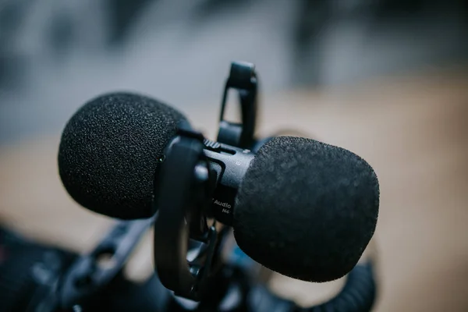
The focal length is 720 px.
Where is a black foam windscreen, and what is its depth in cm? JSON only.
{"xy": [306, 208], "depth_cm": 21.3}
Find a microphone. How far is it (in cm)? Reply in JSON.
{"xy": [260, 187], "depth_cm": 21.8}
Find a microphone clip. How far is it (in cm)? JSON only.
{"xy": [185, 218], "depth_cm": 21.1}
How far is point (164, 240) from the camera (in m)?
0.209
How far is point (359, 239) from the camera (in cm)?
21.8
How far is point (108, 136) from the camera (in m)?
0.247
